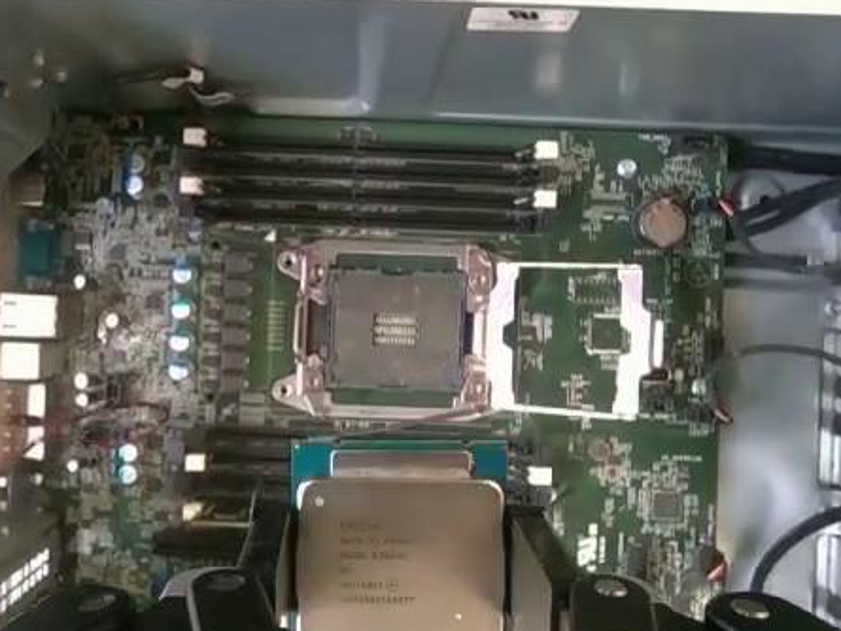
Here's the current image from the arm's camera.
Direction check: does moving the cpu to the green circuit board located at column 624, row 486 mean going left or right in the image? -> right
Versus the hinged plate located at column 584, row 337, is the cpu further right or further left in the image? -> left
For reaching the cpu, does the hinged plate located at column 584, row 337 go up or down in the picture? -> down
